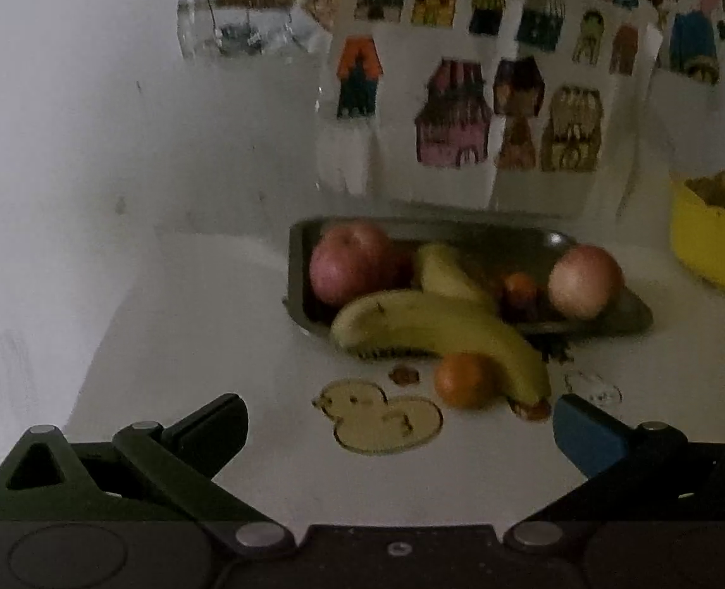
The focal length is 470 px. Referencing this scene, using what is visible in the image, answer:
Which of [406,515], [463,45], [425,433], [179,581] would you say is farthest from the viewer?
[463,45]

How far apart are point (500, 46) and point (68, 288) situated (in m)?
0.533

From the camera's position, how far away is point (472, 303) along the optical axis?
0.985 feet

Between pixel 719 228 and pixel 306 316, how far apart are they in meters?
0.426

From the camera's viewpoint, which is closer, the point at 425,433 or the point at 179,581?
the point at 179,581

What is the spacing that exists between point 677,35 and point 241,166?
538mm

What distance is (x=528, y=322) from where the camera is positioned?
0.360m

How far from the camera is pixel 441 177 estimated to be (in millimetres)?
468

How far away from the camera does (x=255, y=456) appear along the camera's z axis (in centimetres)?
23.2

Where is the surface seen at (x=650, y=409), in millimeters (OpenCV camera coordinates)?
(193, 80, 273)

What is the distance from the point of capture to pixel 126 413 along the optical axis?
0.811ft

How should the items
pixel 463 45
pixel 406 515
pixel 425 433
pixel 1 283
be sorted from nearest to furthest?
1. pixel 406 515
2. pixel 425 433
3. pixel 463 45
4. pixel 1 283

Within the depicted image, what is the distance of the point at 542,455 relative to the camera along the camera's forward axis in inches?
9.48

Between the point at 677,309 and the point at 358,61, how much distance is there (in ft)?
1.302

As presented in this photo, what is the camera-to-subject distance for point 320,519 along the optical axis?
20.1 centimetres

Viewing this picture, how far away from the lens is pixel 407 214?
0.488 m

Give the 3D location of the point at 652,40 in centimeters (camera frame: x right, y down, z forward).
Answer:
(32.9, -29.4, 41.5)

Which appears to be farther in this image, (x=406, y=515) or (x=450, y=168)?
(x=450, y=168)

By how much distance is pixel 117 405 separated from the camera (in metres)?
0.251

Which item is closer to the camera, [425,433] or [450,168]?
[425,433]

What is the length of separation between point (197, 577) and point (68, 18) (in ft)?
1.627

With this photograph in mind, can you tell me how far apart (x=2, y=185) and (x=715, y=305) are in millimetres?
791

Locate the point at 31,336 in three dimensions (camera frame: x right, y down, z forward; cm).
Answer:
(-41.4, 5.4, 48.6)
